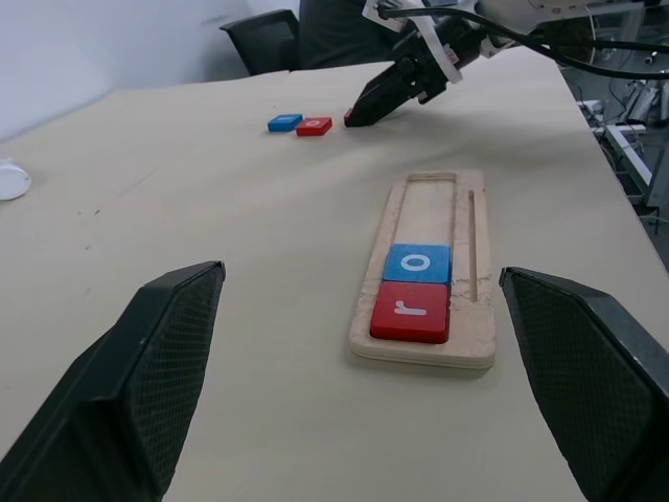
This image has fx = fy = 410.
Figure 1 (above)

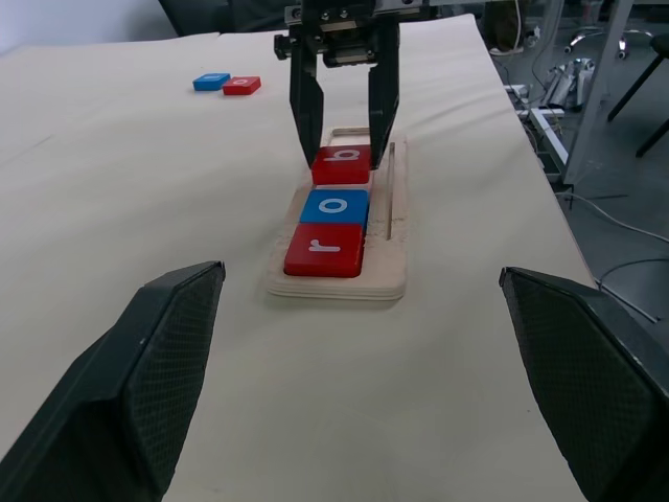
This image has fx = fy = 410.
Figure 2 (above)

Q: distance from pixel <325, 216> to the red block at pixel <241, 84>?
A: 26.4 cm
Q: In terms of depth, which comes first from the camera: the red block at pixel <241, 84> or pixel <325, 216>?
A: pixel <325, 216>
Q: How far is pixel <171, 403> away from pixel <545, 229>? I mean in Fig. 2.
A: 18.8 cm
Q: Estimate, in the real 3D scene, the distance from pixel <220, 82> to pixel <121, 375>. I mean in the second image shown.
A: 43.0 cm
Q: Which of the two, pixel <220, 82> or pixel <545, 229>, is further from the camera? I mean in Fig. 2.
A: pixel <220, 82>
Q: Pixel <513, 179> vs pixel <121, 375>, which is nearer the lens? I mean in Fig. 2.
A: pixel <121, 375>
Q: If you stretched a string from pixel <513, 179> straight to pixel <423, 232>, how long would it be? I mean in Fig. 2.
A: 7.7 cm
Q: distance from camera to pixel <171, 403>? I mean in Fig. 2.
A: 7.0 cm
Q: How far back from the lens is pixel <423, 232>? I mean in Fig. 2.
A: 20.3 cm
